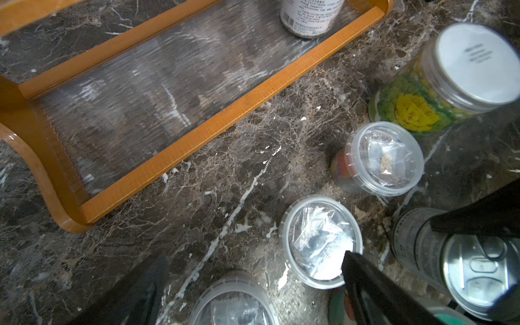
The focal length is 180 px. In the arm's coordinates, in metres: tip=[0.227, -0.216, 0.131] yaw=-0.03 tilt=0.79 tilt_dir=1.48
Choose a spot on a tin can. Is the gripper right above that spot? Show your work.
Tin can: at (307, 17)
Going straight down, the gripper lands at: (249, 239)
Error right in the image ~ 0.072 m
Error up in the image ~ 0.254 m
Image right, in the arm's axes = (cos(yaw), sin(yaw)) = (cos(-0.03), sin(-0.03)) = (1.000, -0.030)
Image up, in the arm's axes = (-sin(yaw), cos(yaw)) = (0.030, 1.000)
Move = error right * image right + error up * image up = 0.072 * (1.000, -0.030) + 0.254 * (0.030, 1.000) = (0.080, 0.252) m
Target = tip + move = (0.227, -0.216) + (0.080, 0.252) = (0.307, 0.036) m
Length of the move = sqrt(0.080**2 + 0.252**2) = 0.264 m
Lined up (within 0.02 m)? 0.264 >= 0.02, so no
